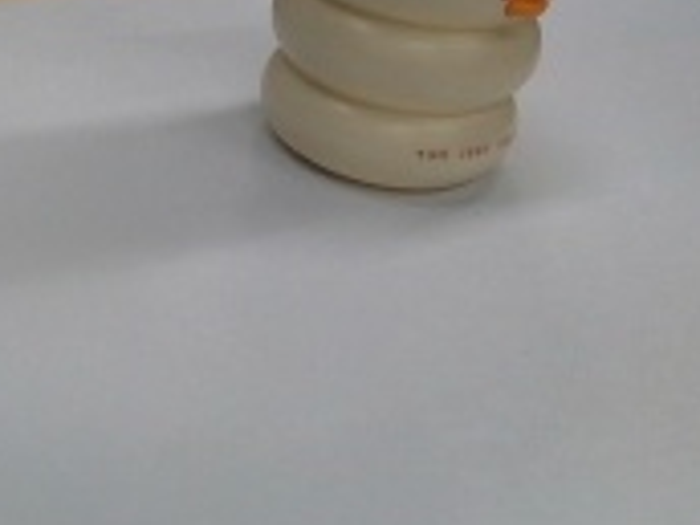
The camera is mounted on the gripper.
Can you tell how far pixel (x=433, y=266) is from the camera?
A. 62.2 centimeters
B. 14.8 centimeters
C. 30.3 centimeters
C
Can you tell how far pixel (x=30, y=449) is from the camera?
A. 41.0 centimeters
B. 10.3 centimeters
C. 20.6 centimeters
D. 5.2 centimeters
C
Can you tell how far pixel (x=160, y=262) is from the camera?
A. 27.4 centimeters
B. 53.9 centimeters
A
